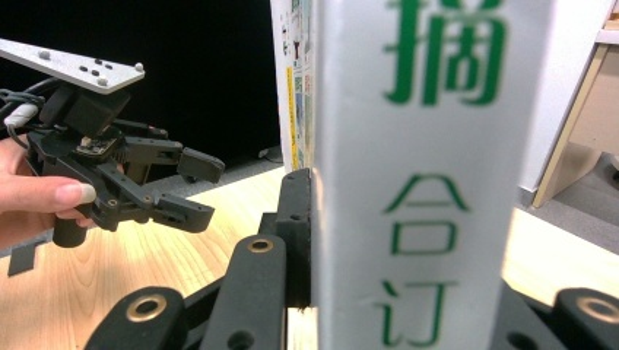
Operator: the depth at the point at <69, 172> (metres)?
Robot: The depth is 0.206m.
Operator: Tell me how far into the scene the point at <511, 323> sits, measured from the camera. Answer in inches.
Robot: The point at <511, 323> sits about 2.1in away.
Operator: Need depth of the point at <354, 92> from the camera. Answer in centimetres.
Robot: Around 3.7cm.
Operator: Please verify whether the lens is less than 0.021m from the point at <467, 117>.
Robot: No.
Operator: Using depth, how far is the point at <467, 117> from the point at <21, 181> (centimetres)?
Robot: It comes to 25.6cm.
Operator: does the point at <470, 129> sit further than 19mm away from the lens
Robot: Yes.
